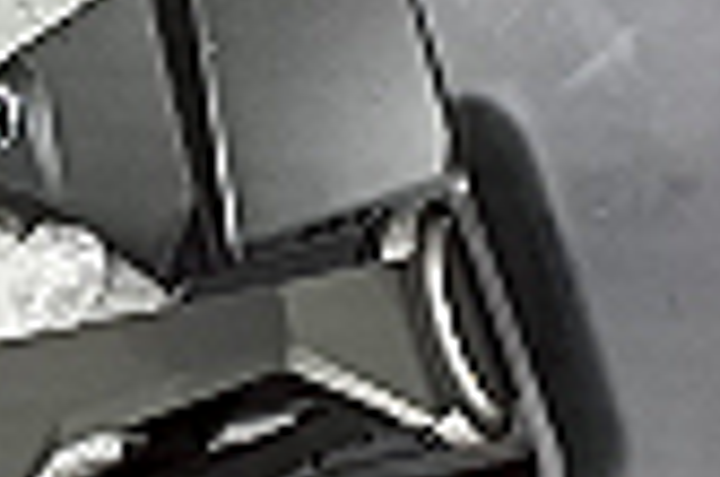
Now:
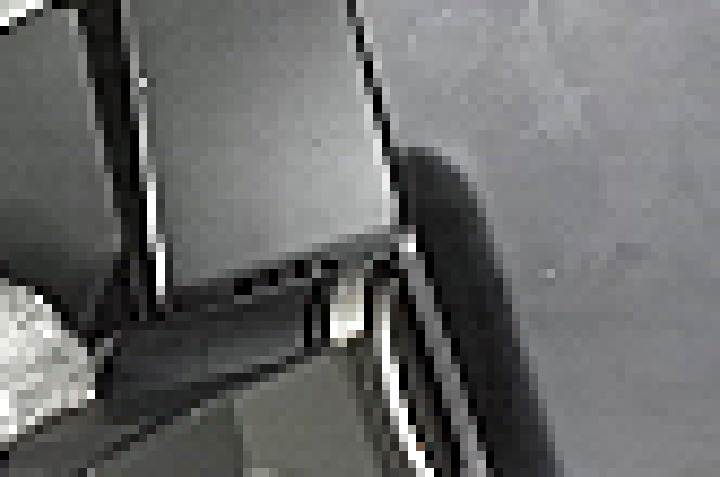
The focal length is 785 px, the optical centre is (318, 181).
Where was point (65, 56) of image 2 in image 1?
[136, 29]
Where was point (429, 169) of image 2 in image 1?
[481, 115]
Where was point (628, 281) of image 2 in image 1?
[680, 215]
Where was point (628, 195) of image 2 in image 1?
[678, 129]
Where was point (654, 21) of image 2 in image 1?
out of view
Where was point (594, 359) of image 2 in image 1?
[646, 292]
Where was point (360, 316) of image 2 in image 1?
[410, 242]
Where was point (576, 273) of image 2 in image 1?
[627, 208]
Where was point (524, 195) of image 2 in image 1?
[574, 134]
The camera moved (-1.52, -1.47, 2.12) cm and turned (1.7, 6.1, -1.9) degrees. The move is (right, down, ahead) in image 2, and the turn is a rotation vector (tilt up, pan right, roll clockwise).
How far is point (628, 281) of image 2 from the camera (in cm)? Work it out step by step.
Same point in image 1: (680, 215)
Lens distortion: small
With the camera's turn undone = (680, 215) rotated by (-1.7, -6.1, 1.9) degrees = (582, 247)
Disparity in x = 582 - 628 = -46 px
Pixels from centre = 582 - 318 = 264 px
Depth = (focal length · move right - pixels from centre · move ahead) / disparity = (785 · (-1.52) - 264 · 2.12) / (-46) = (-1193.2 - 559.68) / (-46) = -1752.88 / (-46) = 38.1 cm
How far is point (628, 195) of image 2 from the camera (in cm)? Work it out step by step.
Same point in image 1: (678, 129)
Lens distortion: small
With the camera's turn undone = (678, 129) rotated by (-1.7, -6.1, 1.9) degrees = (582, 164)
Disparity in x = 582 - 628 = -46 px
Pixels from centre = 582 - 318 = 264 px
Depth = (focal length · move right - pixels from centre · move ahead) / disparity = (785 · (-1.52) - 264 · 2.12) / (-46) = (-1193.2 - 559.68) / (-46) = -1752.88 / (-46) = 38.1 cm
